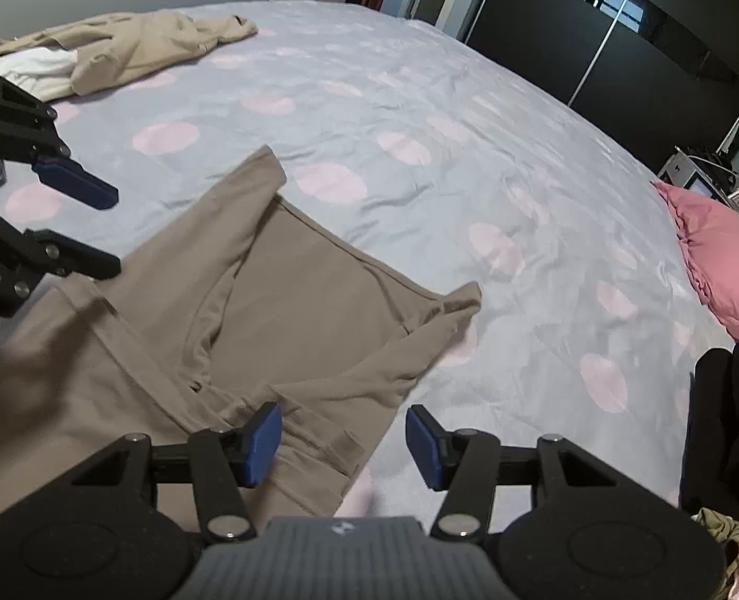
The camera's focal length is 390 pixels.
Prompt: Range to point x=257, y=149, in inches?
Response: 14.7 inches

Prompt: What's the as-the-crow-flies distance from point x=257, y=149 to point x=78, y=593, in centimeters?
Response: 40.4 centimeters

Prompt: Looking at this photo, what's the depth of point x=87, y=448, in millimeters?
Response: 155 millimeters

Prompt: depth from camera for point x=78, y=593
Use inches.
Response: 1.2 inches

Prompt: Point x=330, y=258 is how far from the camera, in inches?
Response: 12.0 inches

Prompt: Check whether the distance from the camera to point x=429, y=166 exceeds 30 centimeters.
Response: Yep

